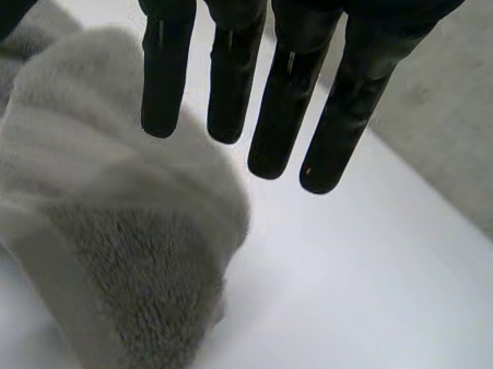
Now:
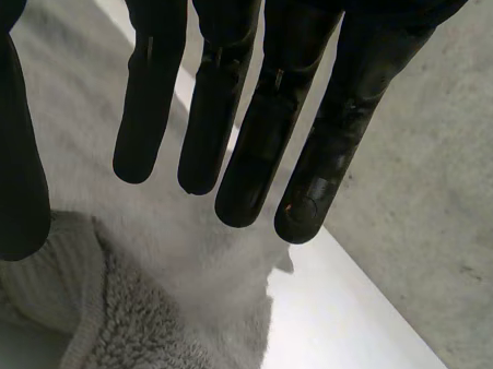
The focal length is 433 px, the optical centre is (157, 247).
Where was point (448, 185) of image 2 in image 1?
out of view
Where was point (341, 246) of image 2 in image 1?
[416, 171]
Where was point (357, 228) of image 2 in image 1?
[434, 150]
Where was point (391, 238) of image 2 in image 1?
[475, 156]
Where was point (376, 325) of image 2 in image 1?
[445, 257]
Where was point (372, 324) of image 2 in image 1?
[438, 256]
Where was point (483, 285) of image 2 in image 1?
out of view
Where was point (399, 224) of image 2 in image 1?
[484, 139]
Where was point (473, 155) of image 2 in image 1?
out of view
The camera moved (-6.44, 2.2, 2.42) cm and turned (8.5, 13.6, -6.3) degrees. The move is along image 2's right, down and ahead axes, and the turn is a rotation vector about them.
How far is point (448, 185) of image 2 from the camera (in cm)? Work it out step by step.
Match in image 1: out of view, so can't triangulate
Depth by eye ~ 58.5 cm
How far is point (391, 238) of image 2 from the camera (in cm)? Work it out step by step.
Match in image 1: (475, 156)
Lens distortion: small
With the camera's turn undone = (475, 156) rotated by (-8.5, -13.6, 6.3) degrees = (339, 254)
Shift in x = 339 - 391 = -52 px
Pixels from centre = 339 - 157 = 182 px
Depth = (focal length * move right - pixels from centre * move ahead) / shift = (433 * (-6.44) - 182 * 2.42) / (-52) = (-2788.52 - 440.44) / (-52) = -3228.96 / (-52) = 62.1 cm
